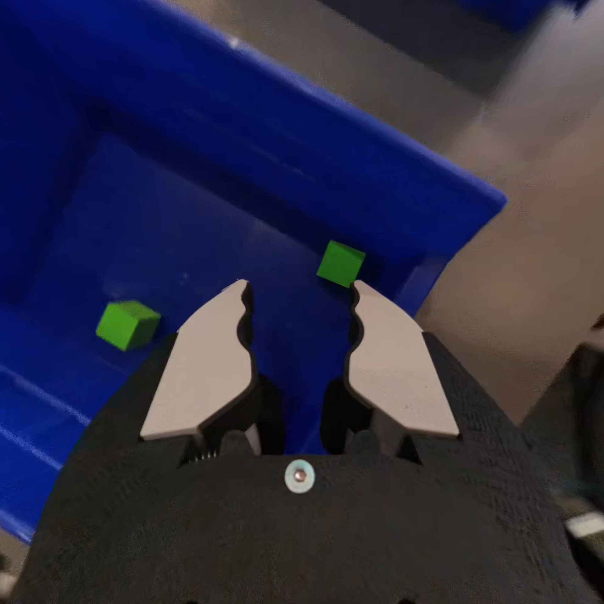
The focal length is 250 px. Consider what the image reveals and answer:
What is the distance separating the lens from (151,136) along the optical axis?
0.633 ft

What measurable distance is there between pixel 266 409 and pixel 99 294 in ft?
0.536

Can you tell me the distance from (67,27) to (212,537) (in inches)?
8.84

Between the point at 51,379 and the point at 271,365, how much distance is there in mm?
149

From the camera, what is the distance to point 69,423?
0.505 feet

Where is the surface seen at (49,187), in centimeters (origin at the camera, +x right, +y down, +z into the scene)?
(-19.9, -9.0, 20.0)

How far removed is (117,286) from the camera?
0.670ft

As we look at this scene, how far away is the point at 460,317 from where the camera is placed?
7.33 inches

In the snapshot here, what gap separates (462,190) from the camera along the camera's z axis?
0.090 meters

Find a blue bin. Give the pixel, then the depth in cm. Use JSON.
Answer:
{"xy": [376, 170], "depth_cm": 10.5}

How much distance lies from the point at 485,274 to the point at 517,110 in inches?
4.44

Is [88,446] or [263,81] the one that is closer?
[88,446]

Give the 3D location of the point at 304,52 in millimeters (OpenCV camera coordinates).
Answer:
(2, -179, 182)

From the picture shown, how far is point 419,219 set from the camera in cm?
11.8

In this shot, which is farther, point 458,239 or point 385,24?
point 385,24

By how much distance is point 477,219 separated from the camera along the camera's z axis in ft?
0.320

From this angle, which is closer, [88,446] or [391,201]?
[88,446]

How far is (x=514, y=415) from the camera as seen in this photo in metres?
0.188
